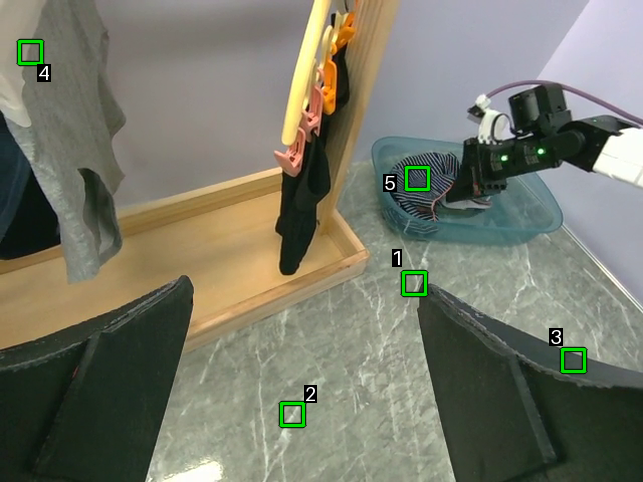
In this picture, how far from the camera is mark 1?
Approximately 68.6 centimeters
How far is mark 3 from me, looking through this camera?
Approximately 7.9 centimeters
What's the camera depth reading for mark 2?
Approximately 52.2 centimeters
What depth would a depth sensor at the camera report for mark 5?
Approximately 77.1 centimeters
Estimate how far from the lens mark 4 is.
Approximately 22.7 centimeters
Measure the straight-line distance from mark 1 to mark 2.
Approximately 30.3 centimeters
